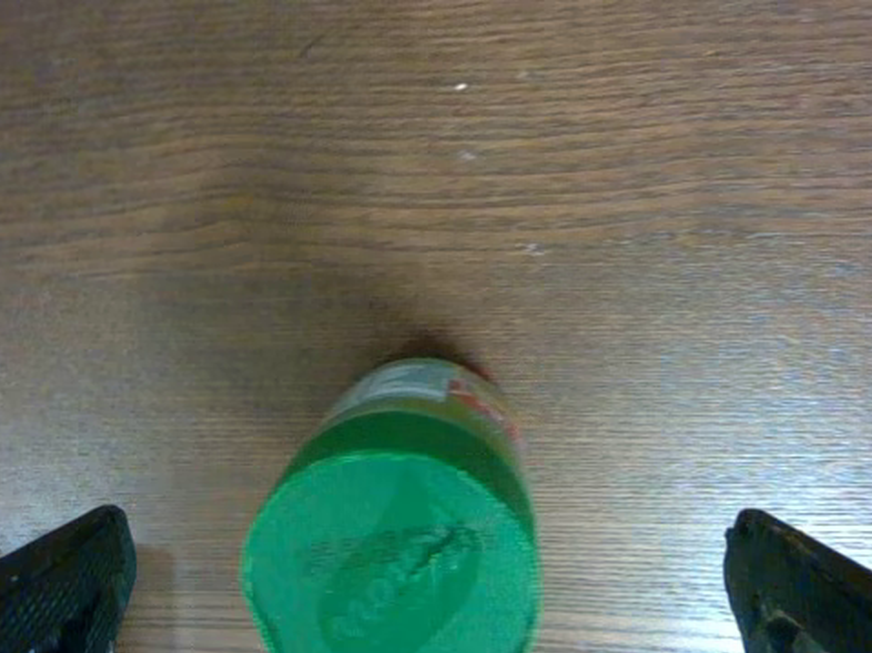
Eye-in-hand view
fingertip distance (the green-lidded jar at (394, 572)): 3.4 centimetres
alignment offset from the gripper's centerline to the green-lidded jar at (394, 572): 0.6 centimetres to the left and 2.8 centimetres down
